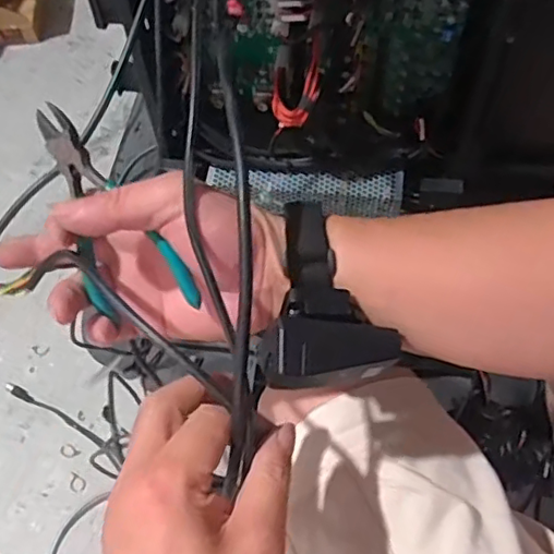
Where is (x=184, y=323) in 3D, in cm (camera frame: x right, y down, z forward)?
(-5.4, 2.8, 37.4)

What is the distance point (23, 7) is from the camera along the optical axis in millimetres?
1416

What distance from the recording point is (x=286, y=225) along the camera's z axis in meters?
0.350

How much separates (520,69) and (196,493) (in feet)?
1.309

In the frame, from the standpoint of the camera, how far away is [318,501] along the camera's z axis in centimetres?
42.4

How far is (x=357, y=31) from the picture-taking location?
505 mm

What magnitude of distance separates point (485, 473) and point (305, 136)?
1.133 ft

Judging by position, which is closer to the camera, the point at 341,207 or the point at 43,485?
the point at 341,207

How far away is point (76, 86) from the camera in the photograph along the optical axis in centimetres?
133.3

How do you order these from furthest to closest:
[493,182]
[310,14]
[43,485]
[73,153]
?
[43,485] → [493,182] → [310,14] → [73,153]

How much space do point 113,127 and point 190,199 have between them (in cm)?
99.7

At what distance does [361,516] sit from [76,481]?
25.03 inches

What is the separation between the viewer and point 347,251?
34.5 cm

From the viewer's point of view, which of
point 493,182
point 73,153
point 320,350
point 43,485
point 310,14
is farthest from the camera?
point 43,485

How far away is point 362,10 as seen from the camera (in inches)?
20.33

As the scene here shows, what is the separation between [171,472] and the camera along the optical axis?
0.941 ft

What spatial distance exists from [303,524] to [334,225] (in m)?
0.212

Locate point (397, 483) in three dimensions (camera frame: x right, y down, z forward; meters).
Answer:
(0.076, 0.131, 0.402)

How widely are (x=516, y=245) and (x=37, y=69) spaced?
1228mm

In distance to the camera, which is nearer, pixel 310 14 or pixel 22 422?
pixel 310 14

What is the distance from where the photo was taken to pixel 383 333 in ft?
1.098

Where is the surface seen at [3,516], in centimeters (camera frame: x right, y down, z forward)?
(-38.9, 34.1, 89.5)
